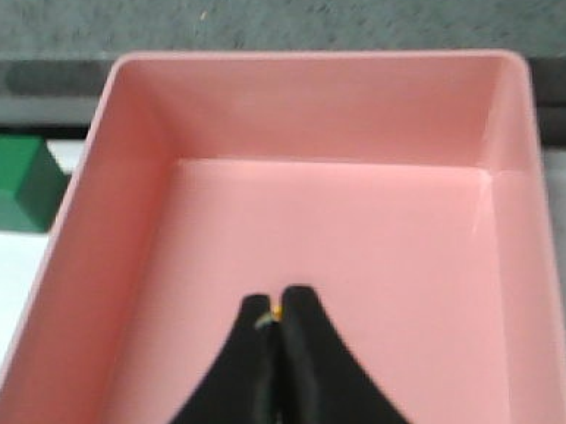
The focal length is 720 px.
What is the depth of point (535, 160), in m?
0.348
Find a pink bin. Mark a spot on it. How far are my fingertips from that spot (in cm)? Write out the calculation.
Where the fingertips would meet: at (288, 345), depth ≈ 11.7 cm
Pink bin: at (374, 179), depth ≈ 46.2 cm
Ahead = object depth − fingertip depth = 46.2 − 11.7 = 34.5 cm
Right of the fingertips ≈ 5.8 cm
Down from the fingertips ≈ -1.3 cm
Distance = √(ahead² + right² + down²) = √(34.5² + 5.8² + (-1.3)²) = 35.0 cm
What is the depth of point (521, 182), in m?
0.371
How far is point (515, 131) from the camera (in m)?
0.385
